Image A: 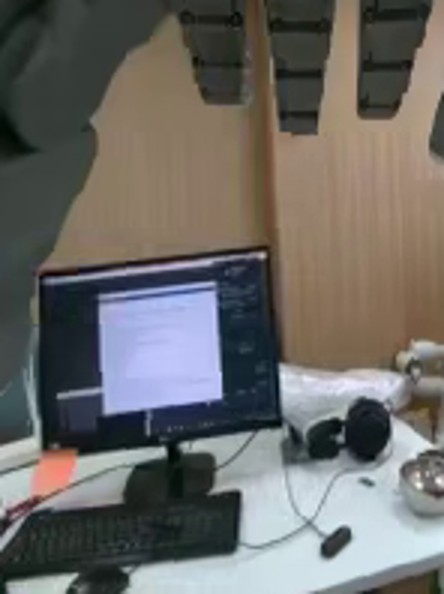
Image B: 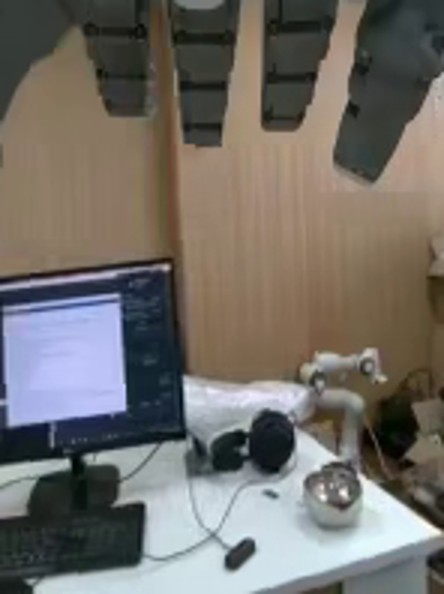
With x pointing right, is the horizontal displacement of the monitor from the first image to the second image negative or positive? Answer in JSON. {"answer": "negative"}
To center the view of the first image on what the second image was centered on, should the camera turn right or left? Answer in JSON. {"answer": "right"}
